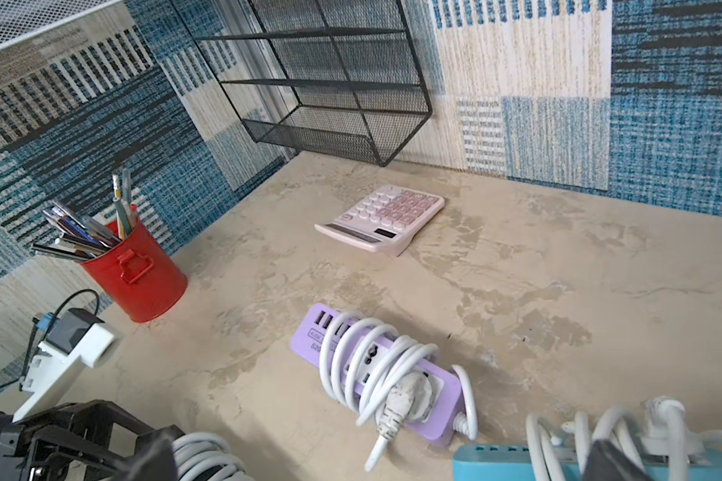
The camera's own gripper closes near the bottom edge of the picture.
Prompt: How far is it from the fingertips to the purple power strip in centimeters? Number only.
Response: 24.2

